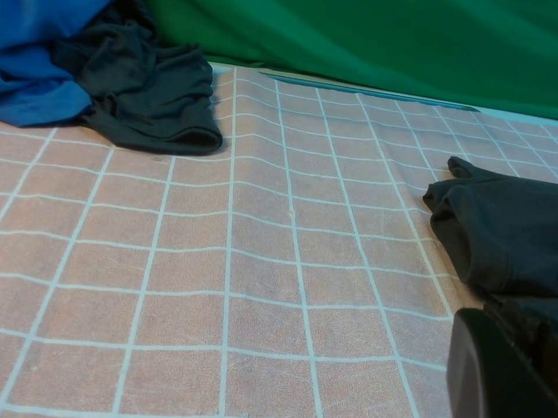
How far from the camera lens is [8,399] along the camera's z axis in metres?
0.24

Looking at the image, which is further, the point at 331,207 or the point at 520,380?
the point at 331,207

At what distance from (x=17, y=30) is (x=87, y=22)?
73mm

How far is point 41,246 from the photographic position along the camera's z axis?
1.044 ft

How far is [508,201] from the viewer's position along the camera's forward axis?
1.268 ft

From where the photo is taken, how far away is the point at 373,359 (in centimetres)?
29.0

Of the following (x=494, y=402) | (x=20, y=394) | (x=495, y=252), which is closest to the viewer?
(x=494, y=402)

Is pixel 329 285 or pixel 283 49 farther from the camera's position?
pixel 283 49

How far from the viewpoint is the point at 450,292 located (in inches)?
13.70

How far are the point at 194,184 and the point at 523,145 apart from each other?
380 millimetres

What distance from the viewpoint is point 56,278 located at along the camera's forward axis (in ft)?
0.98

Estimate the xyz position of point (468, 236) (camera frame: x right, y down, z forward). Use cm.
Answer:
(12.7, 1.9, 35.1)

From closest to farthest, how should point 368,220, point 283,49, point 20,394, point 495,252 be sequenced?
point 20,394
point 495,252
point 368,220
point 283,49

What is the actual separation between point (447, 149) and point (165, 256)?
1.076 feet

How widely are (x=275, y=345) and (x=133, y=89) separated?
0.28 meters

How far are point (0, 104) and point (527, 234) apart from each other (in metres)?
0.40

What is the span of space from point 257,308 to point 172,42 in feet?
1.28

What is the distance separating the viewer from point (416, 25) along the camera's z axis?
59.8 cm

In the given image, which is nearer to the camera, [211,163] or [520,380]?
[520,380]

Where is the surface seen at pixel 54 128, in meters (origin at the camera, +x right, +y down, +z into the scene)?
(-0.176, -0.063, 0.424)

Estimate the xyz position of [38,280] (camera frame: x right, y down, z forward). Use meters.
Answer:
(-0.133, 0.040, 0.297)

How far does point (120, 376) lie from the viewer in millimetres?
255

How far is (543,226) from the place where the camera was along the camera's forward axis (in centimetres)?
37.2
